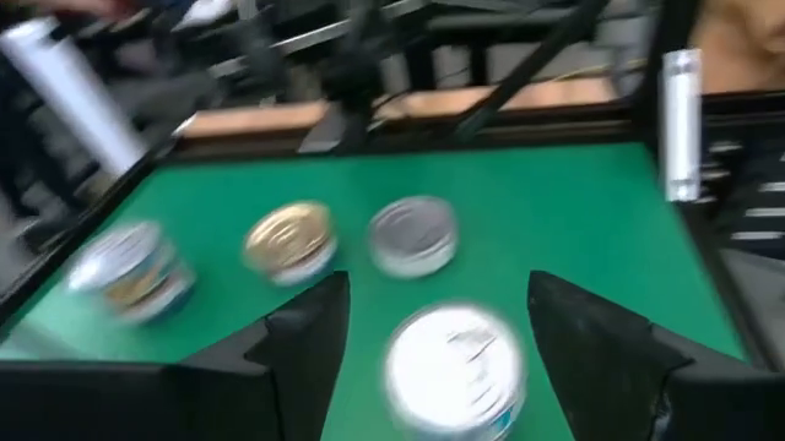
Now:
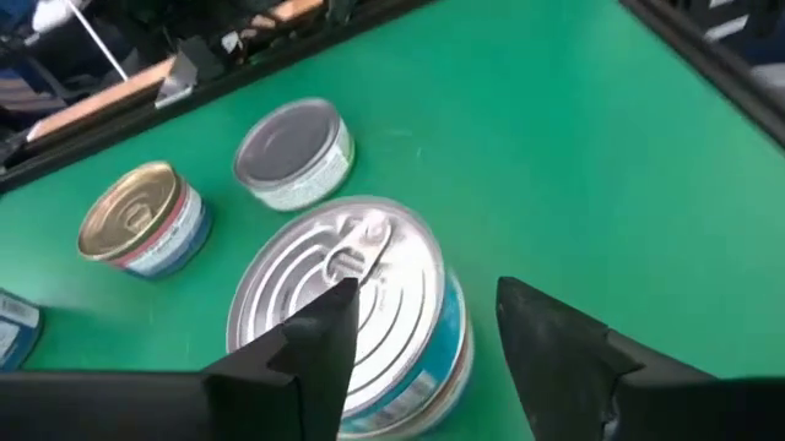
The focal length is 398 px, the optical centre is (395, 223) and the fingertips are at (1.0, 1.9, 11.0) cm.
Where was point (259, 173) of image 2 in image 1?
[388, 242]
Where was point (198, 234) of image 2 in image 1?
[326, 268]
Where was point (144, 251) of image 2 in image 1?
[290, 270]
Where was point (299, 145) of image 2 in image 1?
[422, 233]
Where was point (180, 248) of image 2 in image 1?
[312, 274]
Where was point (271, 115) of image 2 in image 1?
[406, 200]
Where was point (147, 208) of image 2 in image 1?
[299, 236]
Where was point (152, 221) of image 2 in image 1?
[307, 251]
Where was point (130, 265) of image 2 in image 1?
[276, 275]
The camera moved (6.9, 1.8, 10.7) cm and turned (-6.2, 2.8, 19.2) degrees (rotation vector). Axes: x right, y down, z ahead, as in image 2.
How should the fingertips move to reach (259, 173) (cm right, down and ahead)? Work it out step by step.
Match in image 1: (388, 242)
Lens distortion: small
With the camera's turn undone = (388, 242) rotated by (6.2, -2.8, -19.2) degrees = (368, 204)
Shift in x = 368 - 259 = 109 px
Pixels from centre = 368 - 395 = -27 px
Depth = (focal length * move right - pixels from centre * move ahead) / shift = (398 * 6.9 - (-27) * 10.7) / 109 = (2746.2 - (-288.9)) / 109 = 3035.1 / 109 = 27.8 cm
Right of the camera = (x - centre x) * depth / focal length = (259 - 395) * 27.8 / 398 = -9.5 cm
Down from the camera = (y - centre y) * depth / focal length = (173 - 223) * 27.8 / 398 = -3.5 cm
From the fingertips = (right, down, depth) - fingertips = (-9.5, -3.5, 27.8) - (1.0, 1.9, 11.0) = (-10.5, -5.4, 16.8) cm
If I closed now, would that point be between the fingertips? no
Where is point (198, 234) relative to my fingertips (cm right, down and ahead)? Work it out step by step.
Match in image 1: (326, 268)
Lens distortion: small
With the camera's turn undone = (326, 268) rotated by (6.2, -2.8, -19.2) degrees = (318, 249)
Shift in x = 318 - 198 = 120 px
Pixels from centre = 318 - 395 = -77 px
Depth = (focal length * move right - pixels from centre * move ahead) / shift = (398 * 6.9 - (-77) * 10.7) / 120 = (2746.2 - (-823.9)) / 120 = 3570.1 / 120 = 29.8 cm
Right of the camera ~ -14.9 cm
Down from the camera ~ 0.8 cm
From the fingertips = (right, down, depth) - fingertips = (-14.9, 0.8, 29.8) - (1.0, 1.9, 11.0) = (-15.9, -1.1, 18.8) cm
If I closed now, would that point be between the fingertips? no
